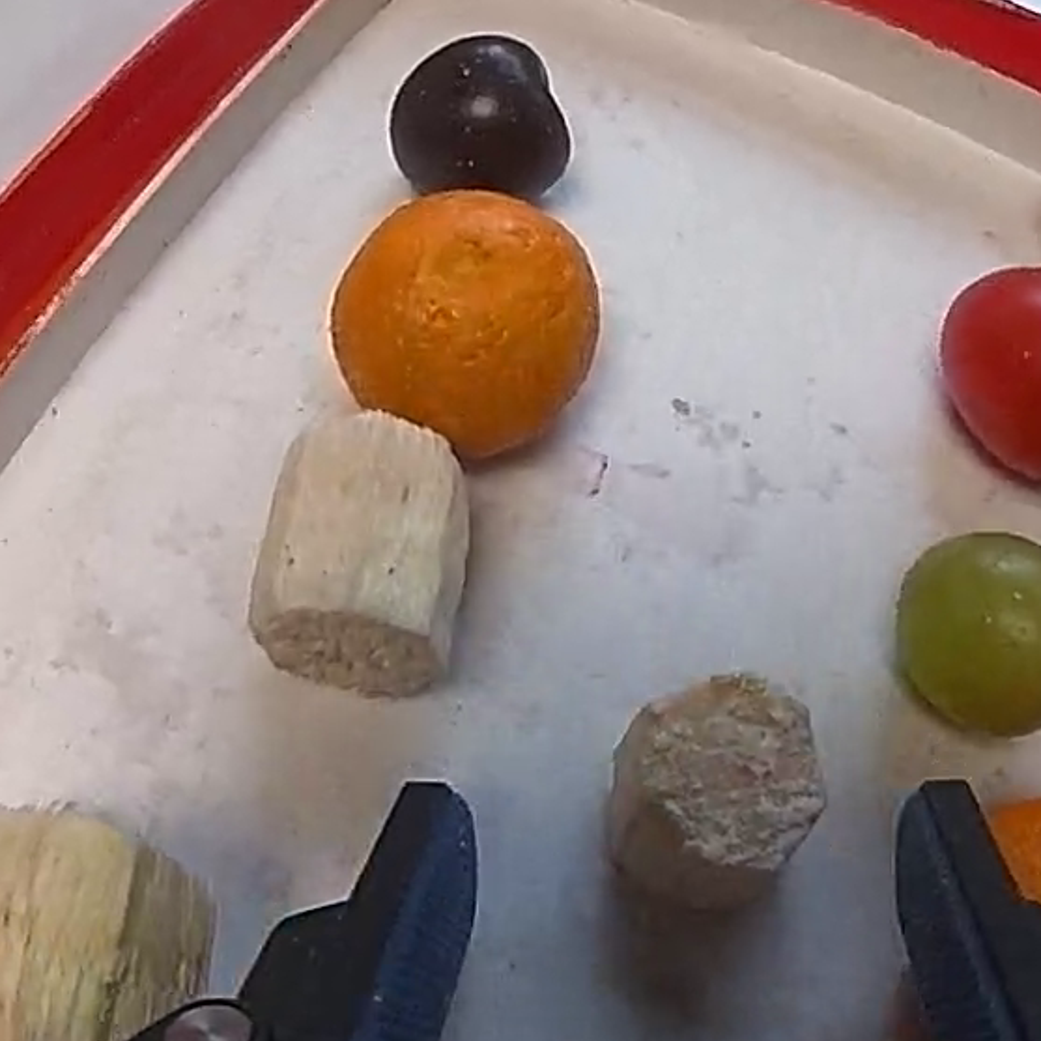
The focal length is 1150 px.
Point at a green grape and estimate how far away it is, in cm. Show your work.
Location: (995, 617)
Endpoints: (965, 728), (1028, 540)
Apparent size = sqrt((1028 - 965)^2 + (728 - 540)^2) = 198 px
Real size ≈ 2.5 cm
Distance from the camera = focal length * real size / apparent size = 1150 * 2.5 / 198 = 14.5 cm
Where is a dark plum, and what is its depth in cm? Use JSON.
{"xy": [475, 120], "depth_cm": 16.0}
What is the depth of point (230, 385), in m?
0.153
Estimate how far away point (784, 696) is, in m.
0.131
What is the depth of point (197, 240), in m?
0.163
